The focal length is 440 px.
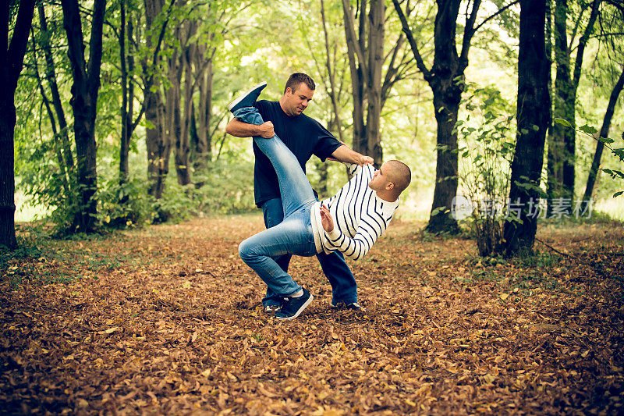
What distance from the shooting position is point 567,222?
36.8ft

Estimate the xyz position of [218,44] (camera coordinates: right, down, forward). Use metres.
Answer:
(-2.62, -4.55, 12.30)

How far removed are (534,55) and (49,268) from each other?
680 cm

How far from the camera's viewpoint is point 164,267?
6.05 meters

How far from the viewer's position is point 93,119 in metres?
8.17

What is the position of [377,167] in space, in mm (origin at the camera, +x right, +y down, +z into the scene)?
(1694, -1055, 11477)

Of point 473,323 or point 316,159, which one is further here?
point 316,159

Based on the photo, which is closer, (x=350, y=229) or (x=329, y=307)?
(x=350, y=229)

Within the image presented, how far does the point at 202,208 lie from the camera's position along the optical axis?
18.2 m

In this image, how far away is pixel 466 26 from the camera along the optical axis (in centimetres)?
811

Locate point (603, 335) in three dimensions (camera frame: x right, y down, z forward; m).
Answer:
(2.22, 0.97, 3.36)

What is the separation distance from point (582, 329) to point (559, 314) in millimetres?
434

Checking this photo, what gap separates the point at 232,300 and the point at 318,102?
54.0ft

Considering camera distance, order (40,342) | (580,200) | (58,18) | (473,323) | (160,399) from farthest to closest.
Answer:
1. (580,200)
2. (58,18)
3. (473,323)
4. (40,342)
5. (160,399)

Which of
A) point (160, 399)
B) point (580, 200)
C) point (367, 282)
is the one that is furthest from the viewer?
point (580, 200)

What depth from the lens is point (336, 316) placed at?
399 cm

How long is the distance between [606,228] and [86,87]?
36.4 ft

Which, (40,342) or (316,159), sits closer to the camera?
(40,342)

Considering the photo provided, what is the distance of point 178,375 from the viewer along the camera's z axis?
2758mm

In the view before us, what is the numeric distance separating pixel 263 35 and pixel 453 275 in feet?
44.7

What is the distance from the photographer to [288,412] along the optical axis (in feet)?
7.75

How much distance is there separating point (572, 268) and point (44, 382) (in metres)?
5.60

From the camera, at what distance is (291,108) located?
3.82 metres
